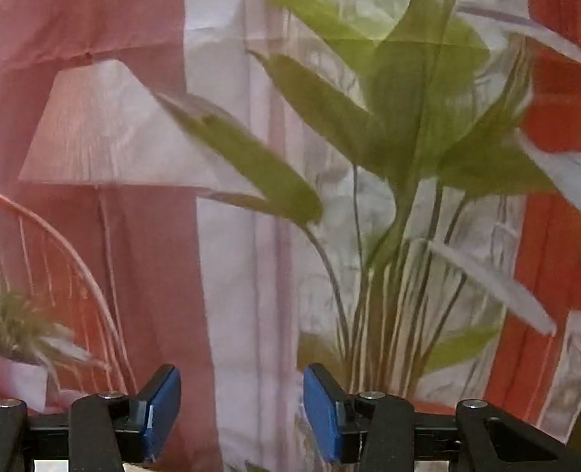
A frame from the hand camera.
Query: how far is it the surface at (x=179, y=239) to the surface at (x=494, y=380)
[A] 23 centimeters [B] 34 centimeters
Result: B
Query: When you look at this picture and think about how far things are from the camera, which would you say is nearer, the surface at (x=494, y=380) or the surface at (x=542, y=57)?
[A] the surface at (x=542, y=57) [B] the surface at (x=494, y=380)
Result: A
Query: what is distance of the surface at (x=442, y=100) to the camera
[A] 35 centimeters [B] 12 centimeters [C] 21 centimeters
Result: A
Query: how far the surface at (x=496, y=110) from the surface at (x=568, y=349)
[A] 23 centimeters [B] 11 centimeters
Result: A
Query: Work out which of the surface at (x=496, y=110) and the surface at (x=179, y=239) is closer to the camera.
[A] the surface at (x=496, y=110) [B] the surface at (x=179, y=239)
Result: A
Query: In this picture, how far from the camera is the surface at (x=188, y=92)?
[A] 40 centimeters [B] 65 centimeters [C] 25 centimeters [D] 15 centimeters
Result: A
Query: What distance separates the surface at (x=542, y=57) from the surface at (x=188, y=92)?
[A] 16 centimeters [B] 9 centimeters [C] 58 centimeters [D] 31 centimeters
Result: D
